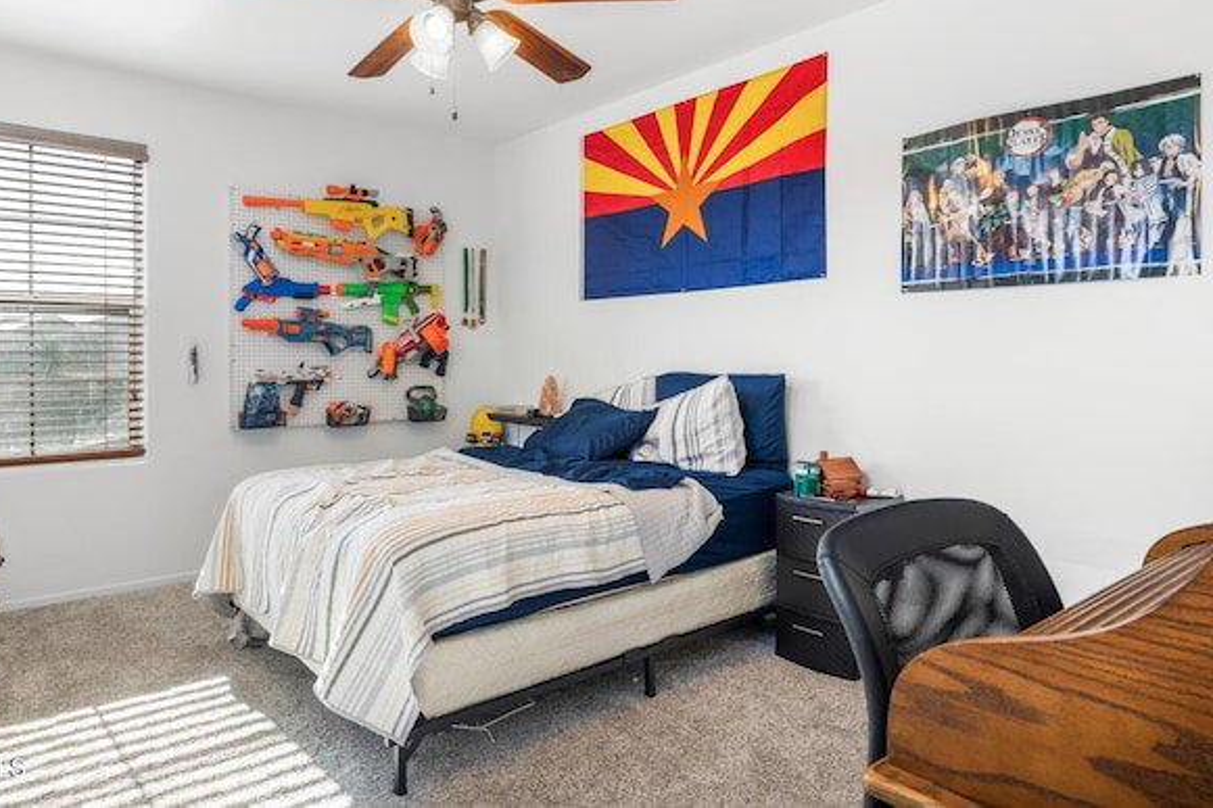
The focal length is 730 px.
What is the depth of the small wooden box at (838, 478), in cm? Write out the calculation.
Edge pixels: (821, 475), (863, 475)
True size: about 16.9 cm
Size in the image = 863 - 821 = 42 px
Depth = focal length * true size / size in the image = 730 * 16.9 / 42 = 293.7 cm
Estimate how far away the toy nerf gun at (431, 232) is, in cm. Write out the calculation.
Edge pixels: (431, 207), (431, 256)
True size: about 31.3 cm
Size in the image = 256 - 207 = 49 px
Depth = focal length * true size / size in the image = 730 * 31.3 / 49 = 466.3 cm
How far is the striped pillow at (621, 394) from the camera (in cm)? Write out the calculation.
Edge pixels: (593, 398), (656, 396)
True size: about 33.2 cm
Size in the image = sqrt((656 - 593)^2 + (398 - 396)^2) = 63 px
Depth = focal length * true size / size in the image = 730 * 33.2 / 63 = 384.7 cm
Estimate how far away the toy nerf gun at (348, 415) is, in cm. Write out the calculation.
Edge pixels: (325, 414), (371, 414)
True size: about 27.5 cm
Size in the image = 371 - 325 = 46 px
Depth = focal length * true size / size in the image = 730 * 27.5 / 46 = 436.4 cm
